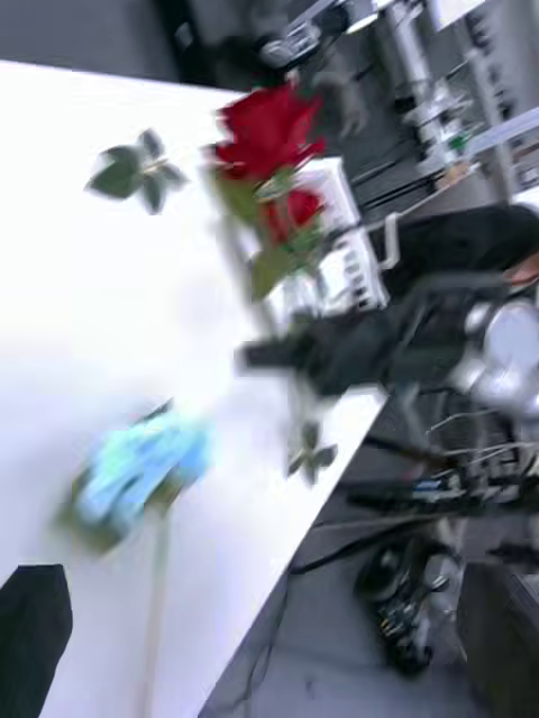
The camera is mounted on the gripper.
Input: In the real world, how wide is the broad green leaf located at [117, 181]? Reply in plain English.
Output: Somewhere near 1.9 inches.
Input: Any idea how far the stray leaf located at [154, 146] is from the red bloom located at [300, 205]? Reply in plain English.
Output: Around 10.0 inches, point to point.
